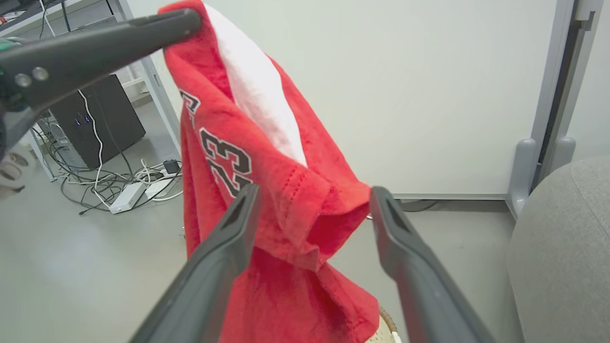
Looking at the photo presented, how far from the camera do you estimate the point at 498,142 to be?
64.4 cm

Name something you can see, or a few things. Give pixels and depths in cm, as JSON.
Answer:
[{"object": "dark computer tower", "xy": [99, 119], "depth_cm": 174.0}]

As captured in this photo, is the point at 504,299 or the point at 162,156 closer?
the point at 504,299

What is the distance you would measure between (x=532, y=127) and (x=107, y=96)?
222.7 cm

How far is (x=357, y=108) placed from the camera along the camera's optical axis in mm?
702

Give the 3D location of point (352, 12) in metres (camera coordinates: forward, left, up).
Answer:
(0.592, -0.102, 0.341)

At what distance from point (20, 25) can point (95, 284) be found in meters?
0.89

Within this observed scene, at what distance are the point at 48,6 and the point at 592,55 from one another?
4.780ft

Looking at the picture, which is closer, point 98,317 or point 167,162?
point 98,317

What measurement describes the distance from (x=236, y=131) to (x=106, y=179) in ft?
5.86

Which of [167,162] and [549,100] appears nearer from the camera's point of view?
[549,100]

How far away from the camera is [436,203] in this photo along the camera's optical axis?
846 millimetres

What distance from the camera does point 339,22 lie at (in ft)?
2.00

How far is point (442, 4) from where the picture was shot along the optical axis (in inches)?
21.05

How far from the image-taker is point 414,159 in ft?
2.40

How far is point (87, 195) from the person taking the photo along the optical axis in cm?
143.1

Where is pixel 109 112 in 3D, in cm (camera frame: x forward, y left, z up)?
(184.2, 128.3, 38.9)

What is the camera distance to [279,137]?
128mm
